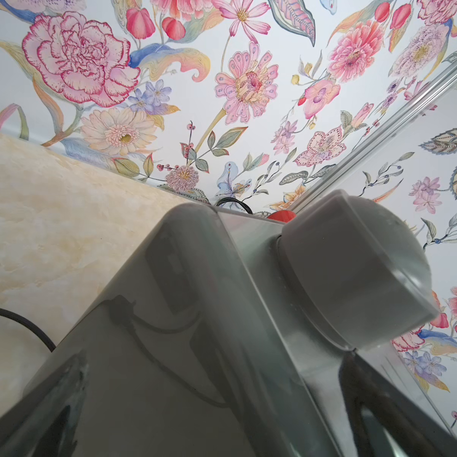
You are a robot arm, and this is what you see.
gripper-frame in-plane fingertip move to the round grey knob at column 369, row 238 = right by 7 cm and up by 3 cm
